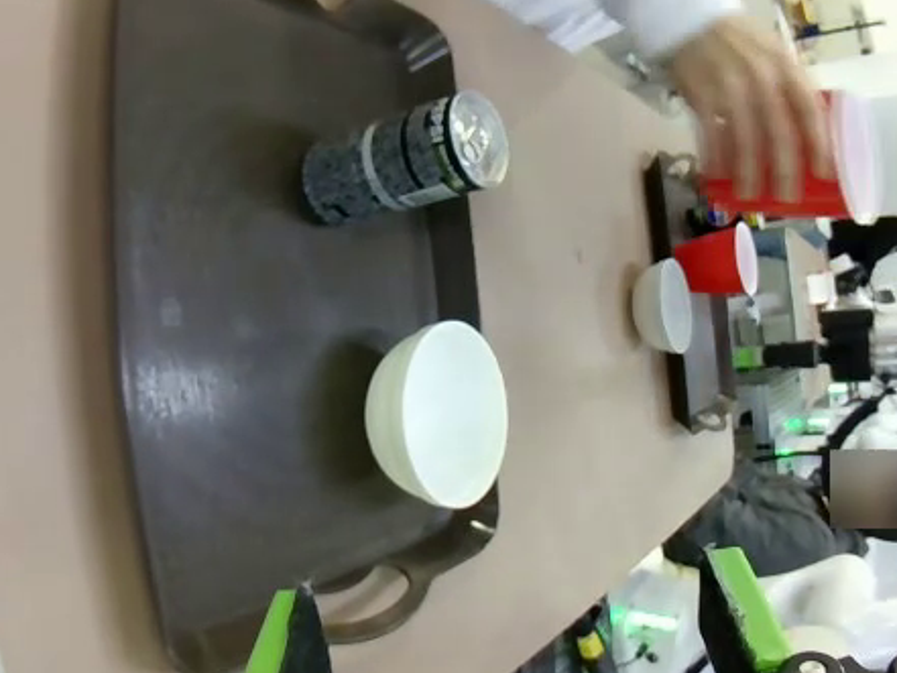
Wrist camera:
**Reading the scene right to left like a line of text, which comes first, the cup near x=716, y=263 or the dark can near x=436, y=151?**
The cup.

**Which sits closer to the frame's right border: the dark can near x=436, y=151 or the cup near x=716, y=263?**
The cup.

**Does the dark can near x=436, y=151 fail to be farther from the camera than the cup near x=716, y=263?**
Yes.

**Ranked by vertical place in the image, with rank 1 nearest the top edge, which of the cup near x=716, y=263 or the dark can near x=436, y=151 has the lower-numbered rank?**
The dark can.

